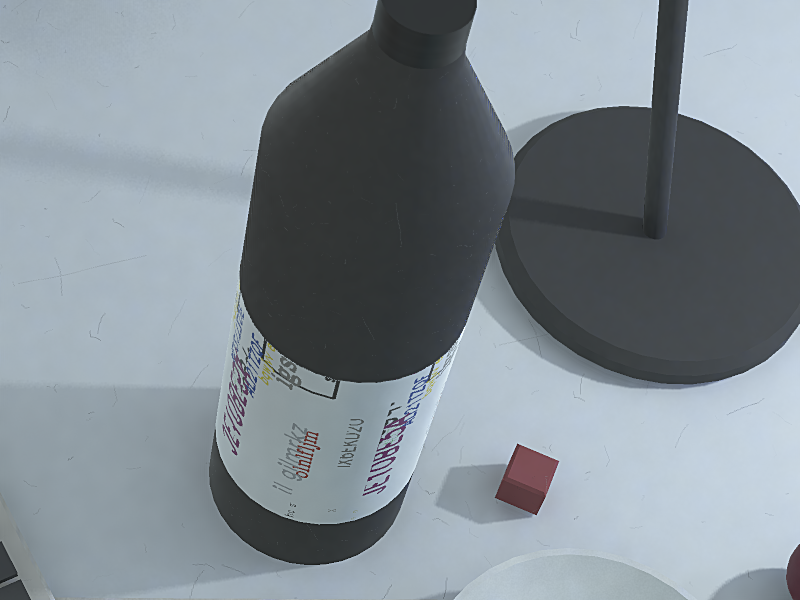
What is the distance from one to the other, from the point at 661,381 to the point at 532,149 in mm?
138

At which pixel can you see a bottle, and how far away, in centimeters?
(356, 282), 60.0 centimeters

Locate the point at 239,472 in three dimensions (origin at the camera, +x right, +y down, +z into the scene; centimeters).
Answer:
(-6.6, 7.1, 74.1)

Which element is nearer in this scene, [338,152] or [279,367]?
[338,152]

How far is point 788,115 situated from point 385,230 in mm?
449

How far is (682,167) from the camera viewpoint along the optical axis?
914mm

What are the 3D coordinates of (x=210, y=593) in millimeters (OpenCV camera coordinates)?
(-80, 125, 765)

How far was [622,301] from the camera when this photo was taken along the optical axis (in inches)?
33.92

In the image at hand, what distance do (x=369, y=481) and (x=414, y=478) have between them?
9.1 centimetres

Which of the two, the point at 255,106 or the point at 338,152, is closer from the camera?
the point at 338,152

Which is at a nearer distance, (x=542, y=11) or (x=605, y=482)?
(x=605, y=482)

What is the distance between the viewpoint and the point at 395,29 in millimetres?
543

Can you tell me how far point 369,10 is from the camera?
0.963 meters

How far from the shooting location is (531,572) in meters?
0.770

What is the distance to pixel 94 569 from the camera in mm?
762

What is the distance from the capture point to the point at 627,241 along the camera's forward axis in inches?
34.73

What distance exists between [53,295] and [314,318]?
24.7 cm

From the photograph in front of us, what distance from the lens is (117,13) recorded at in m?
0.933
